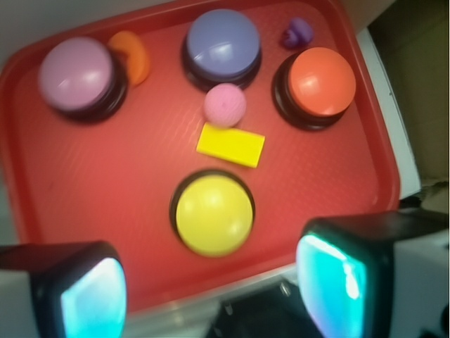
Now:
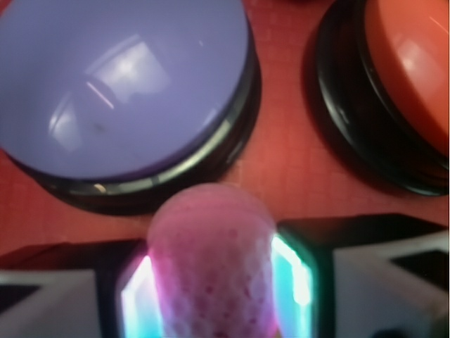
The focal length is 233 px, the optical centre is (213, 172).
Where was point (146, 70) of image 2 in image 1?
[230, 54]
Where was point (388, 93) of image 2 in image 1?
[287, 83]
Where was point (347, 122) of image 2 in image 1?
[278, 91]
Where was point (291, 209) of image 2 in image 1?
[252, 112]
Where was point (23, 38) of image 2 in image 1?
[205, 34]
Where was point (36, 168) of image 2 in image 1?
[198, 65]
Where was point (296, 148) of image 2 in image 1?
[262, 95]
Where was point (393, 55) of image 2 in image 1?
[291, 73]
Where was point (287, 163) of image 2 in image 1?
[257, 98]
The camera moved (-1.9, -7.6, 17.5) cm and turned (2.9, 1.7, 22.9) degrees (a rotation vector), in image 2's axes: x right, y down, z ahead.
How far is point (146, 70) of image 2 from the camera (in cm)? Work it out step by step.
In image 1: (230, 54)
Lens distortion: small
With the camera's turn undone = (230, 54) rotated by (-2.9, -1.7, -22.9) degrees = (179, 72)
Disparity in x = 179 - 146 = 33 px
Pixels from centre = 179 - 213 = -34 px
Depth = (focal length * move right - pixels from centre * move ahead) / disparity = (233 * (-1.9) - (-34) * 17.5) / 33 = (-442.7 - (-595)) / 33 = 152.3 / 33 = 4.6 cm
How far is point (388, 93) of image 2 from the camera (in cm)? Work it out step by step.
In image 1: (287, 83)
Lens distortion: too large to triangulate
Depth by eye ≈ 6.0 cm
